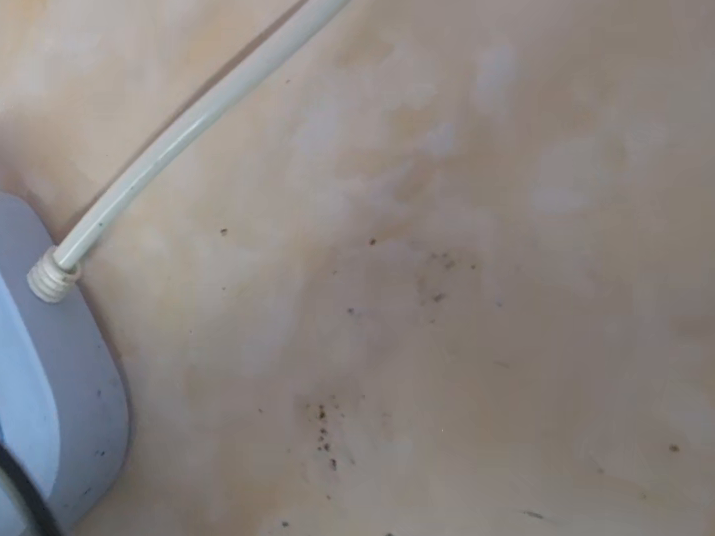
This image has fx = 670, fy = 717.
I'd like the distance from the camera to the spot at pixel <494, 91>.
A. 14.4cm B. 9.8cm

A.

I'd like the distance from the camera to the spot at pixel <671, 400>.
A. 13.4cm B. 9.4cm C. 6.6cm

A.

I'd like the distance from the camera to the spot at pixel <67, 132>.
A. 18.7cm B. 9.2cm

A.

